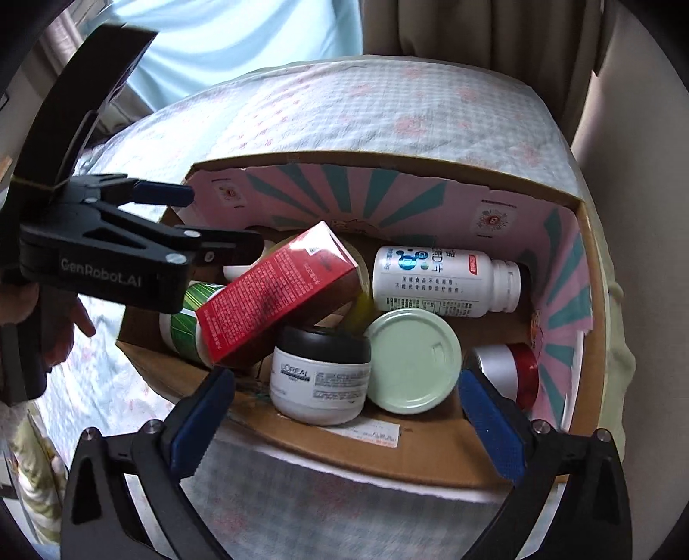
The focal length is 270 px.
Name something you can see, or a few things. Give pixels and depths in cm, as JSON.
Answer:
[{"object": "green lid", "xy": [414, 362], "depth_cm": 15.7}, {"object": "black-lidded jar", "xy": [321, 375], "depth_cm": 12.2}, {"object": "box", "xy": [431, 452], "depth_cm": 10.9}]

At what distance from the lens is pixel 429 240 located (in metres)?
0.199

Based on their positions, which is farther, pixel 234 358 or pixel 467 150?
pixel 467 150

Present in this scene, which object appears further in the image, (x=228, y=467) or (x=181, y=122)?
(x=181, y=122)

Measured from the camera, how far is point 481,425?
89 mm

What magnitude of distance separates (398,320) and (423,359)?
2.9 centimetres

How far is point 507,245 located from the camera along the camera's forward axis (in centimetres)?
17.6

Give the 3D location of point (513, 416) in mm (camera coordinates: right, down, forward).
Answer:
(61, 44, 73)

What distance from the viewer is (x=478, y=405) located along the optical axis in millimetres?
95

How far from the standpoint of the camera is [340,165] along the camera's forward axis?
16.0 cm

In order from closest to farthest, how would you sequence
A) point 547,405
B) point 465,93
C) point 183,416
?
point 183,416 < point 547,405 < point 465,93

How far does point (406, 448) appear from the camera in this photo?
112 mm

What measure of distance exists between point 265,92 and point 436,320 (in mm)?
536

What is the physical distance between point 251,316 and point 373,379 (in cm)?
8.3

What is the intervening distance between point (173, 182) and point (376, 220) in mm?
375

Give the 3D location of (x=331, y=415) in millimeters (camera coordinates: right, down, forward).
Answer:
(-7, 61, 124)

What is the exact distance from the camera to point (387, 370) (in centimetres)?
15.9

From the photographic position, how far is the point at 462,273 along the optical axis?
16.0 centimetres
